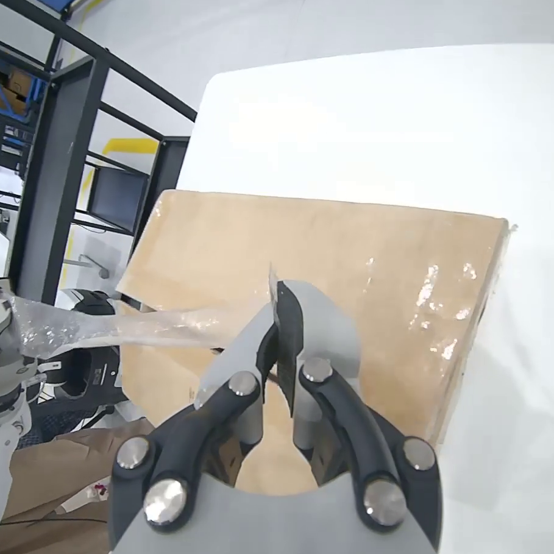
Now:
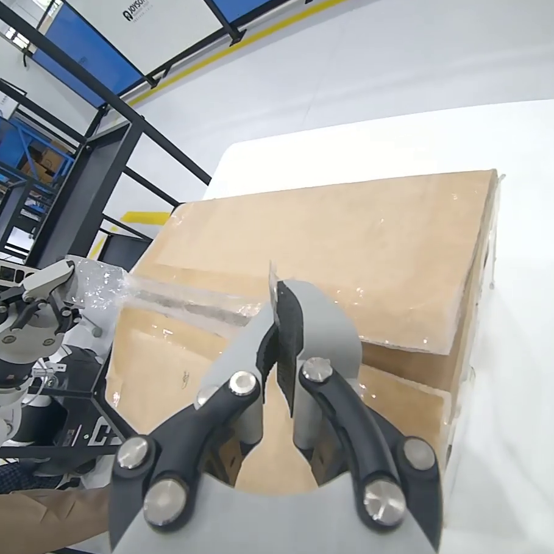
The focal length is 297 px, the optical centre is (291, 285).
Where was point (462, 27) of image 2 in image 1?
out of view
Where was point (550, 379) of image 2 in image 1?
[540, 379]
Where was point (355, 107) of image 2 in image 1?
out of view
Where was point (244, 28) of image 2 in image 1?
out of view
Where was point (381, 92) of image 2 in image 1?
out of view
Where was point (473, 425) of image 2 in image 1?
[462, 411]
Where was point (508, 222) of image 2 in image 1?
[526, 206]
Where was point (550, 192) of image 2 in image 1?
out of view
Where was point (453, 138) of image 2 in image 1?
[476, 87]
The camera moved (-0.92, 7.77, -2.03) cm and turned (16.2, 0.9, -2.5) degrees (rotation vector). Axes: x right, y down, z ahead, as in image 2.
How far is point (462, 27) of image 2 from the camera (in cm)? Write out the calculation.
Match in image 1: out of view, so can't triangulate
Depth by eye ≈ 121.1 cm
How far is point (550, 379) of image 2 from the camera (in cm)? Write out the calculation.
Match in image 1: (540, 379)
Lens distortion: too large to triangulate
Depth by eye ≈ 23.6 cm
